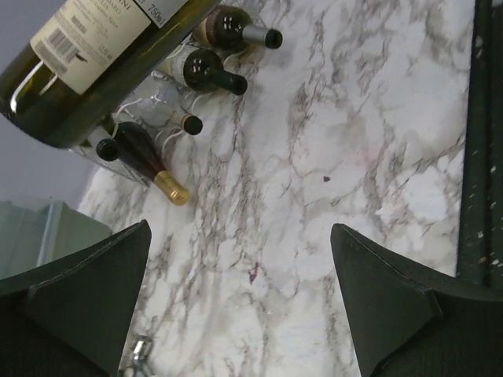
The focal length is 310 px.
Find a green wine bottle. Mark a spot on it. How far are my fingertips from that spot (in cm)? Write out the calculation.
Where the fingertips would meet: at (240, 231), depth ≈ 14.9 cm
Green wine bottle: at (196, 67), depth ≈ 51.8 cm
Forward = object depth - fingertip depth = 51.8 - 14.9 = 36.9 cm
Right of the fingertips ≈ -9.0 cm
Down from the fingertips ≈ -23.0 cm
Distance = sqrt(forward^2 + right^2 + down^2) = sqrt(36.9^2 + (-9.0)^2 + (-23.0)^2) = 44.4 cm
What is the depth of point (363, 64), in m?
0.415
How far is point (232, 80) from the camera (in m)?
0.460
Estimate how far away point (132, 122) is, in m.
0.577
